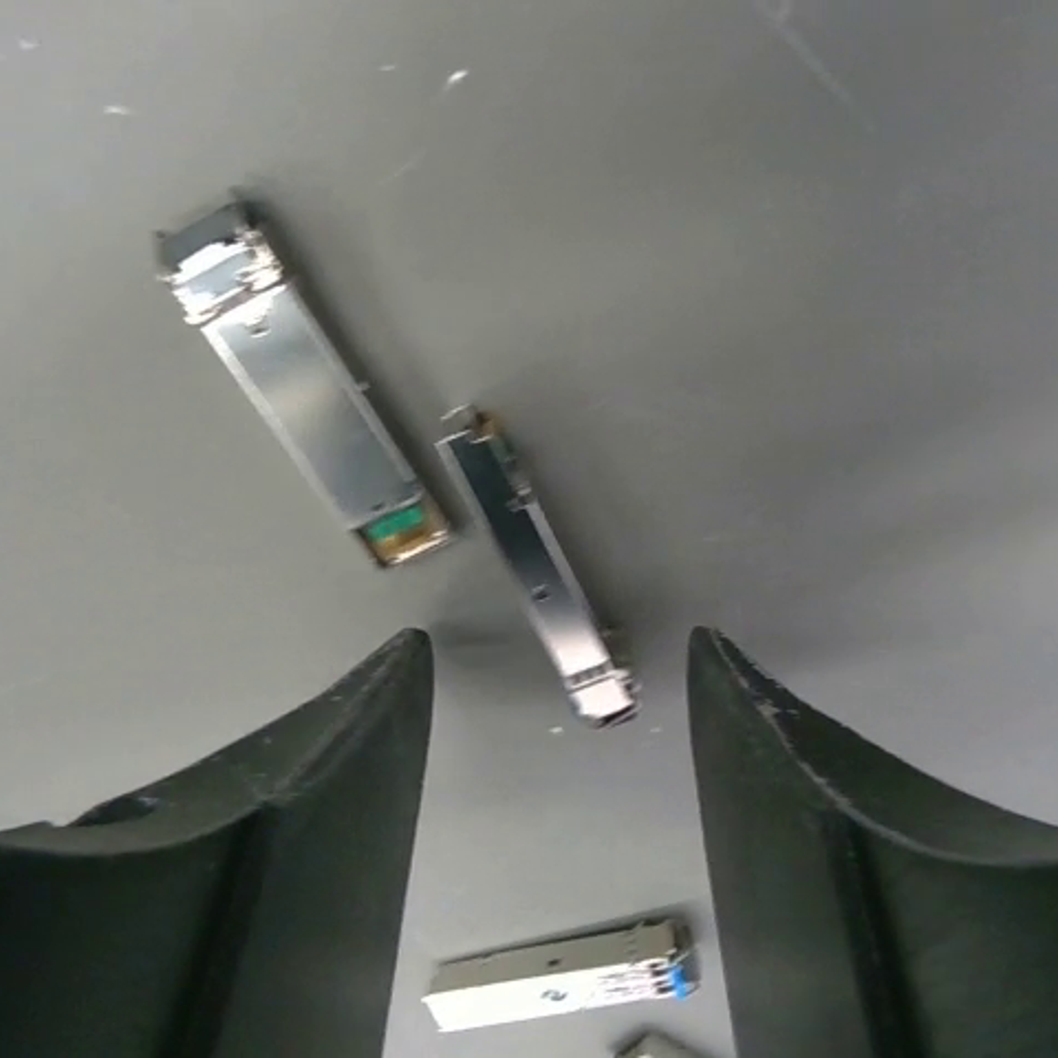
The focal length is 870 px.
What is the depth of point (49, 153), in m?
0.115
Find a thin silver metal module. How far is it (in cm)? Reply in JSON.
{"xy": [234, 287], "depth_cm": 11.8}
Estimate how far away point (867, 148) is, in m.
0.121
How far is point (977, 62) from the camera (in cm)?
11.6
